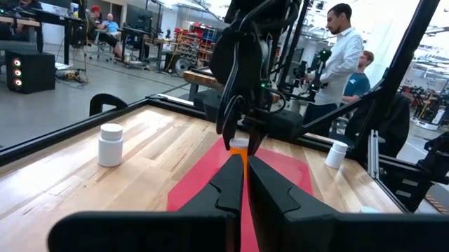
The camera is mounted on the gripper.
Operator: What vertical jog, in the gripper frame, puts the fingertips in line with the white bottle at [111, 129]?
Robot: Down: 81 millimeters.
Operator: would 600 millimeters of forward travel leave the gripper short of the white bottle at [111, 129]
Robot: No.
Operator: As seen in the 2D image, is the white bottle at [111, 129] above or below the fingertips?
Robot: Above.
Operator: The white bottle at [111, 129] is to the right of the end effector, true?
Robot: No.
